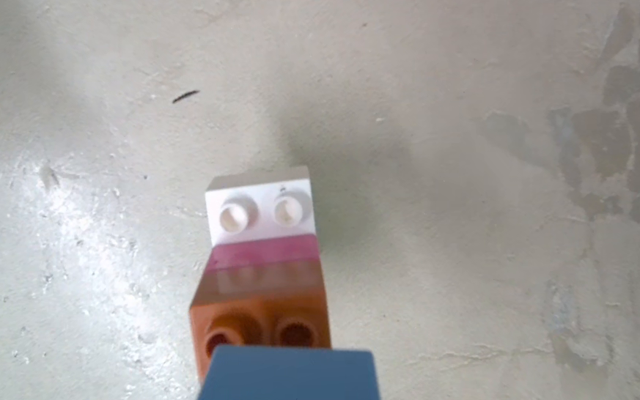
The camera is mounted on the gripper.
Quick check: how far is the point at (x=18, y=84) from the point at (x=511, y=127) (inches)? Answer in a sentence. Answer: A straight line from the point at (x=18, y=84) to the point at (x=511, y=127) would be 7.9 inches long.
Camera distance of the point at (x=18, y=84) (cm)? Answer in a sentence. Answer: The point at (x=18, y=84) lies at roughly 18.9 centimetres from the camera.
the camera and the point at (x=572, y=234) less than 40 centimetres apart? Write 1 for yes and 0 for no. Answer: 1
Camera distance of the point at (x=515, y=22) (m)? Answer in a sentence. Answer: From the lens, the point at (x=515, y=22) is about 0.200 metres away.
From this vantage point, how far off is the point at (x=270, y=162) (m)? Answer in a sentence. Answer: In camera coordinates, the point at (x=270, y=162) has a depth of 0.205 metres.
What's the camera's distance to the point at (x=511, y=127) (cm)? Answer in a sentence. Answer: Looking through the camera, the point at (x=511, y=127) is about 21.0 centimetres away.
